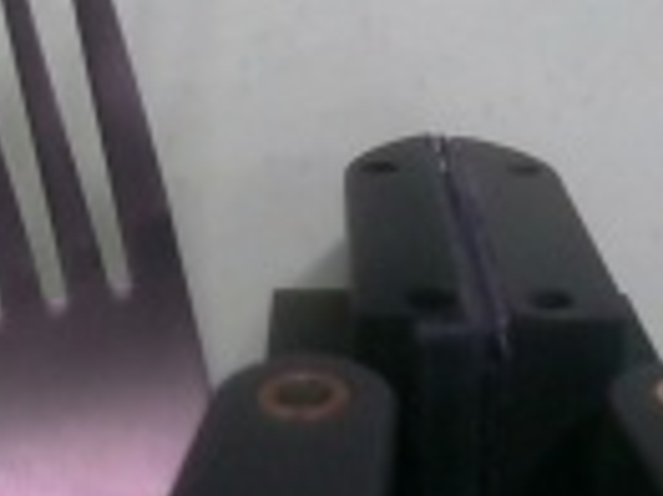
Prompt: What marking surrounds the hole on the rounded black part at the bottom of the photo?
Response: A copper-orange ring surrounds the hole.

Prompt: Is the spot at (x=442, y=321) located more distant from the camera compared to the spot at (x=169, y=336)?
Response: Nope

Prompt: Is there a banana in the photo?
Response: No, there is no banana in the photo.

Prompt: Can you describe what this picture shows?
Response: A shiny metal fork lies on a pale surface to the left of a robot's closed black gripper.

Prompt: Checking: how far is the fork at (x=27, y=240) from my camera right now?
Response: 102mm

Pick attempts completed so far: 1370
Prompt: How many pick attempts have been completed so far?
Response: 1370 pick attempts have been completed so far.

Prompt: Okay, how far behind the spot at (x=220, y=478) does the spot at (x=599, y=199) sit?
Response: 43mm

